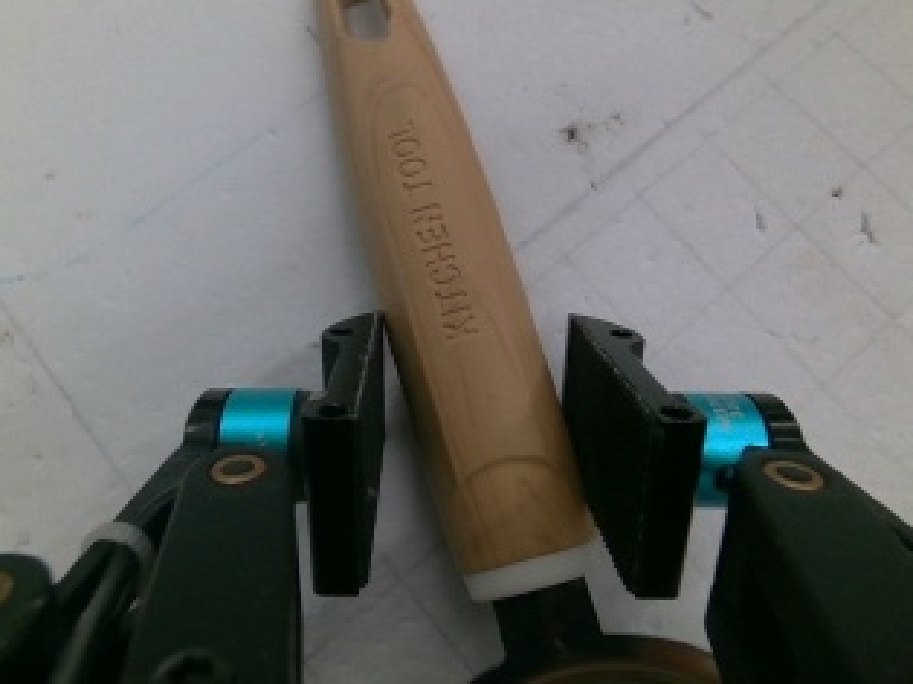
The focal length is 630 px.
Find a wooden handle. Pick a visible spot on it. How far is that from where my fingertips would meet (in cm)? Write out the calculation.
Where the fingertips would meet: pixel (468, 377), depth ≈ 11.4 cm
Wooden handle: pixel (468, 349), depth ≈ 9.4 cm
Forward = object depth - fingertip depth = 9.4 - 11.4 = -2.0 cm
Right of the fingertips ≈ -0.2 cm
Down from the fingertips ≈ -0.6 cm
Distance = √(forward² + right² + down²) = √((-2.0)² + (-0.2)² + (-0.6)²) = 2.1 cm
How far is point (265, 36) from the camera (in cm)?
12.9
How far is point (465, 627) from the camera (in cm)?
10.0
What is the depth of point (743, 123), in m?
0.12
